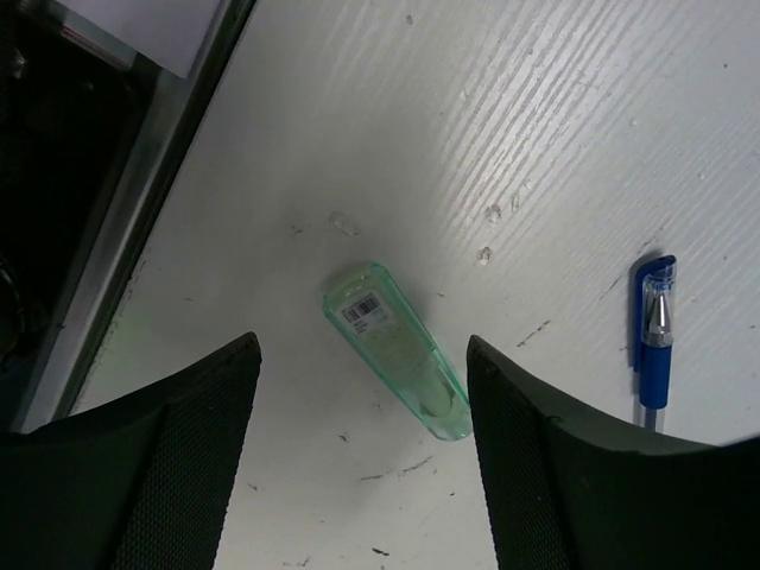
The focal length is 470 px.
- Where does the blue pen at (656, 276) sit, left or right, with respect to the gripper? Answer in a sentence.
- With respect to the fingers, the blue pen is located on the right.
- How far forward, along the gripper's axis, is the blue pen from the tips of the jaws? Answer in a sentence.
- The forward offset of the blue pen from the gripper's fingertips along the approach axis is 3.0 centimetres.
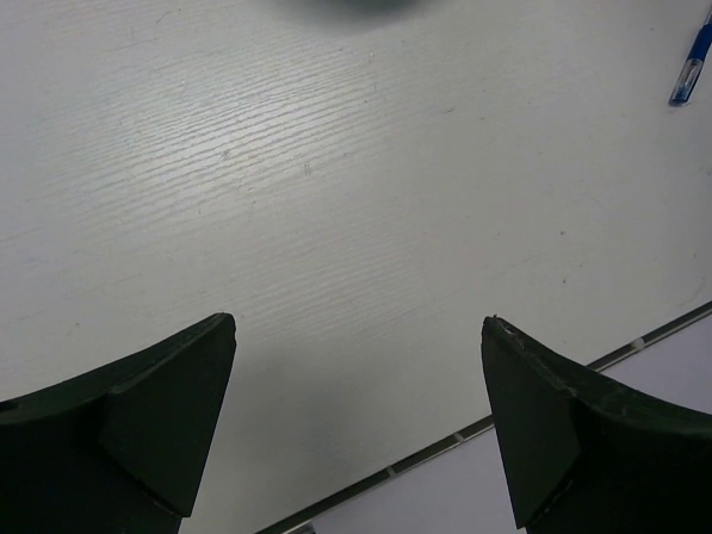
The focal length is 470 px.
- Where does the blue pen sit, left or right, with respect to the gripper? Answer in a sentence.
- With respect to the fingers, the blue pen is located on the right.
- How far forward, along the gripper's axis, is the blue pen from the tips of the jaws? Answer in a sentence.
- The forward offset of the blue pen from the gripper's fingertips along the approach axis is 26.8 centimetres.
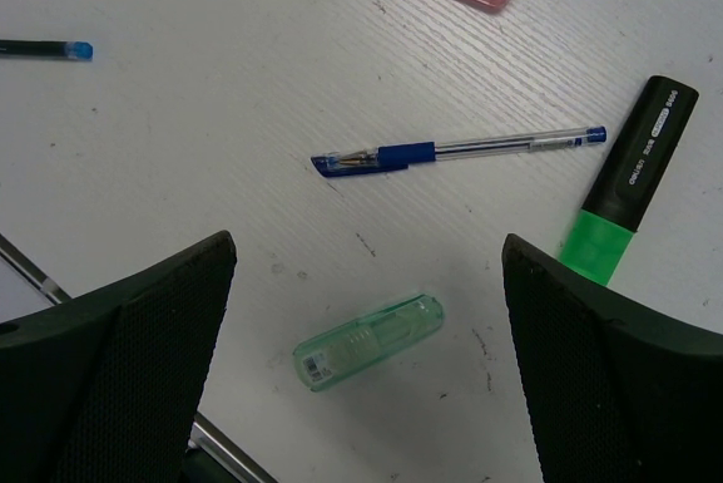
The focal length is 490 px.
- Where does the highlighter at (614, 207) sit, left or right, with respect to the gripper? Answer in a sentence.
- With respect to the fingers, the highlighter at (614, 207) is located on the right.
- How far forward, along the gripper's axis, is the blue pen at (396, 157) from the tips of the jaws? Answer in a sentence.
- The forward offset of the blue pen at (396, 157) from the gripper's fingertips along the approach axis is 9.1 centimetres.
